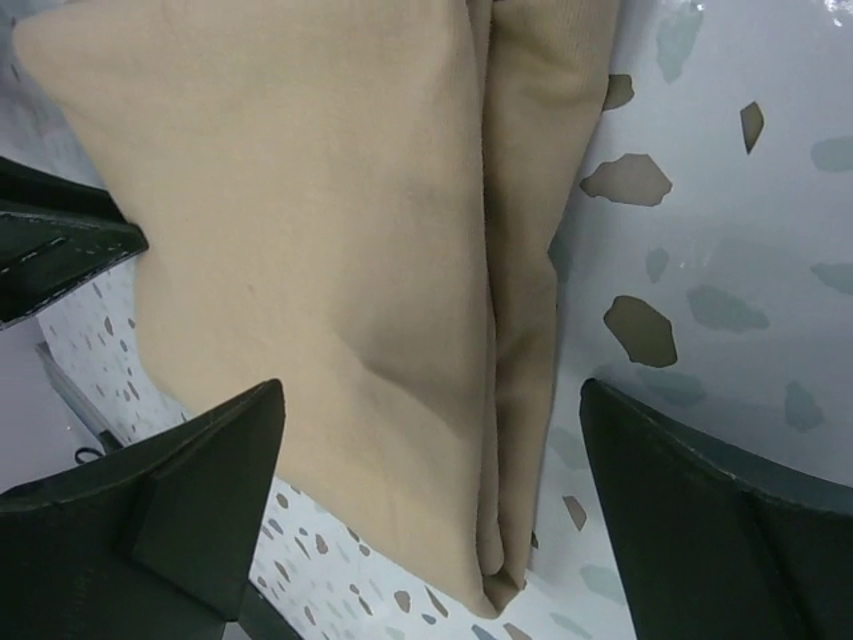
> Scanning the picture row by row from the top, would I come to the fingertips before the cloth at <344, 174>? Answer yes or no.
No.
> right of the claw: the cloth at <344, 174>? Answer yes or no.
No
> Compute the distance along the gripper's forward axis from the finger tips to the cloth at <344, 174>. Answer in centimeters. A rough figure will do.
Roughly 4 cm ahead of the tips.
